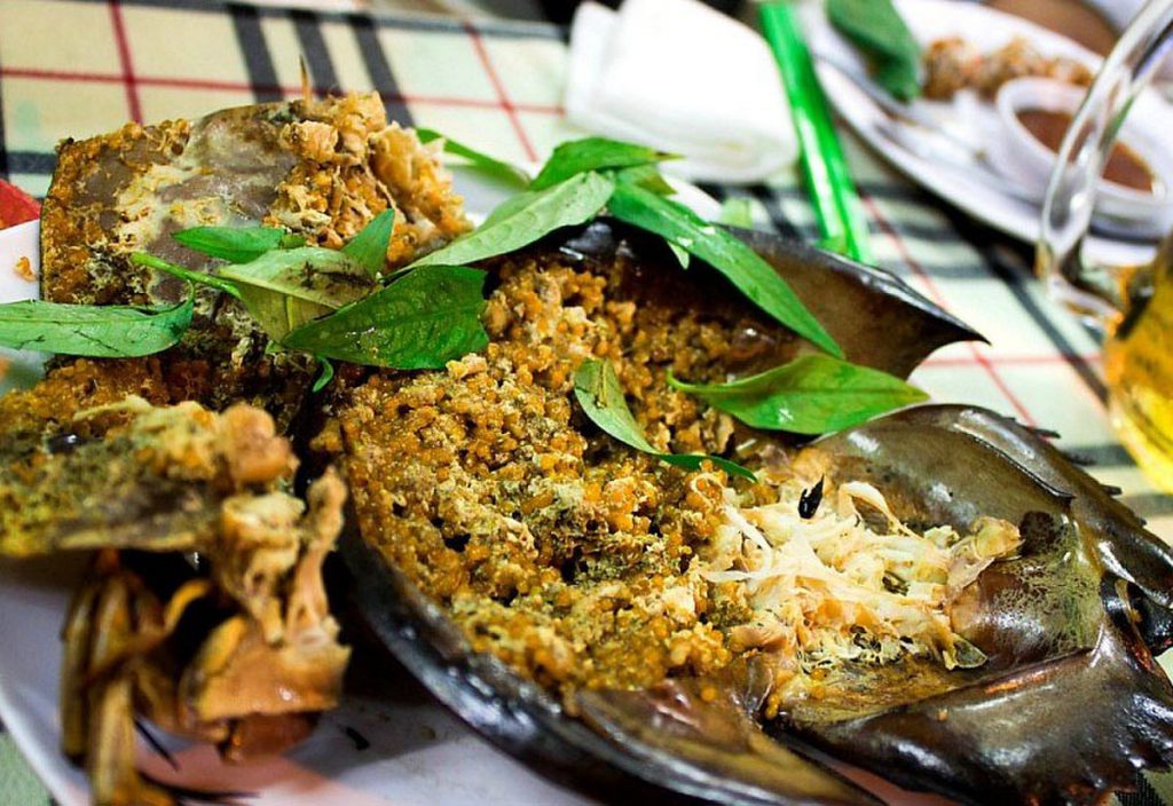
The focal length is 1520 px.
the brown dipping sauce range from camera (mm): 634
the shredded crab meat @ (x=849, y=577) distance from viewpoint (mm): 358
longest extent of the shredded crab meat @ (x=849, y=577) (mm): 71
